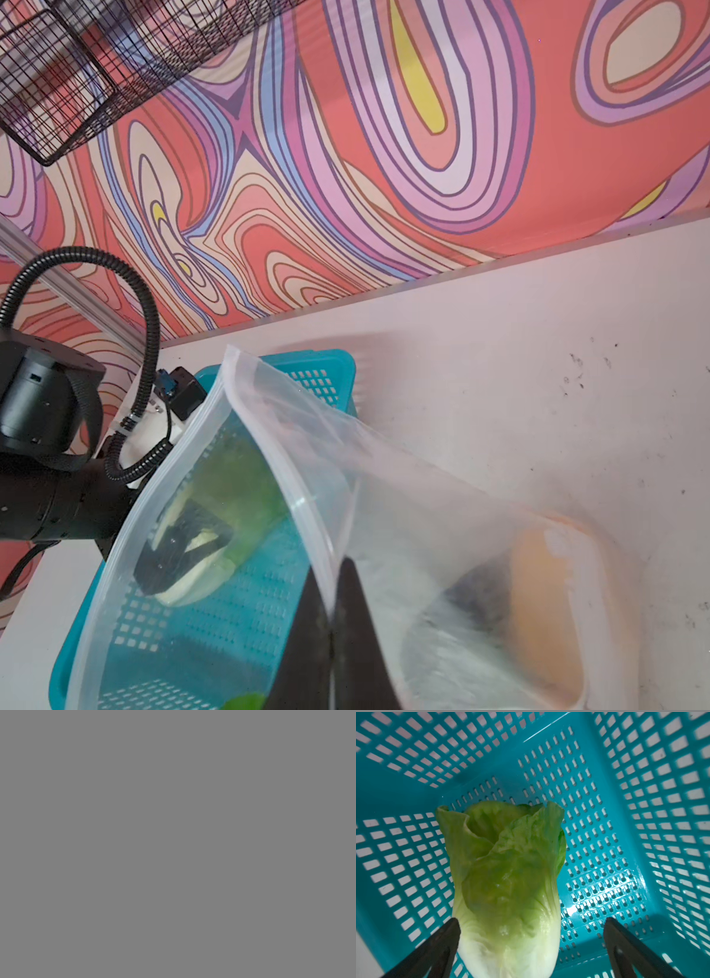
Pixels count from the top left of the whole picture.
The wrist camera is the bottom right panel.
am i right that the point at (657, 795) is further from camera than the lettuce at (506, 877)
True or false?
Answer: True.
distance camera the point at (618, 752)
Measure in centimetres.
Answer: 13.7cm.
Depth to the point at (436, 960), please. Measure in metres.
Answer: 0.079m.
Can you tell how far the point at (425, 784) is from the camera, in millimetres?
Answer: 162mm.
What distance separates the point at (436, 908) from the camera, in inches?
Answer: 6.1in.
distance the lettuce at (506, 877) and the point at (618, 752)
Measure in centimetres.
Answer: 14.4cm.
